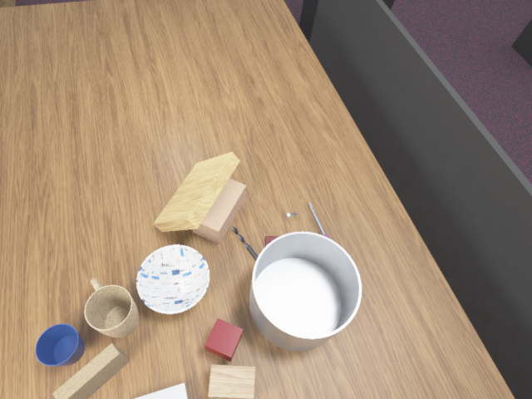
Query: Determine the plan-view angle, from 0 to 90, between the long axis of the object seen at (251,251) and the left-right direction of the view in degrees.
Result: approximately 53°
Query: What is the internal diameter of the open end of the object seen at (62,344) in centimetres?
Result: approximately 6.1 centimeters
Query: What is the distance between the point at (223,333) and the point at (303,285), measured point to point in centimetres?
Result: approximately 18.7 centimeters
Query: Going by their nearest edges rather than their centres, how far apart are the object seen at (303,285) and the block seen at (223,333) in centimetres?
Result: approximately 2.9 centimeters
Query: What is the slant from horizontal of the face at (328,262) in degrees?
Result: approximately 90°
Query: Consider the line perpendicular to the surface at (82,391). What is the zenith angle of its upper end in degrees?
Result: approximately 89°
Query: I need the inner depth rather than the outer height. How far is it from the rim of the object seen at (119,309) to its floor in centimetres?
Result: approximately 8.7 centimeters
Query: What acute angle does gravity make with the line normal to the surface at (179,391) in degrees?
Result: approximately 0°
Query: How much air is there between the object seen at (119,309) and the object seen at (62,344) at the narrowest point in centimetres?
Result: approximately 2.5 centimeters
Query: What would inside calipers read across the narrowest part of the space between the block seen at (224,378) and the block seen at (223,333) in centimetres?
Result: approximately 1.1 centimeters
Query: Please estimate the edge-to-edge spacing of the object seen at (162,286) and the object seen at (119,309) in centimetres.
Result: approximately 1.1 centimeters
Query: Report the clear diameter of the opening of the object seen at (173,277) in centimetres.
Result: approximately 12.2 centimeters
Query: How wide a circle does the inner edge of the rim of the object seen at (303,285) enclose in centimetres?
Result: approximately 17.6 centimeters
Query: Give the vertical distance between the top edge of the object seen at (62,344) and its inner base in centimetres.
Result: approximately 5.1 centimeters
